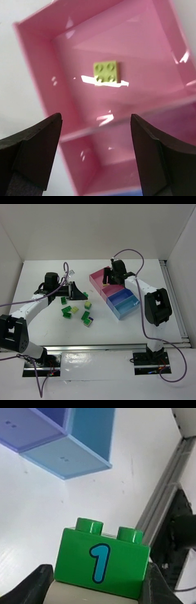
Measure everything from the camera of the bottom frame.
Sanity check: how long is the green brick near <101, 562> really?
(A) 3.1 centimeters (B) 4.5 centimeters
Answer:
A
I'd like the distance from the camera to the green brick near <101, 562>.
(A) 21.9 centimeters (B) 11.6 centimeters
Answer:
B
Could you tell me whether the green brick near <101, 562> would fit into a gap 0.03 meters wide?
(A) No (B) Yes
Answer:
B
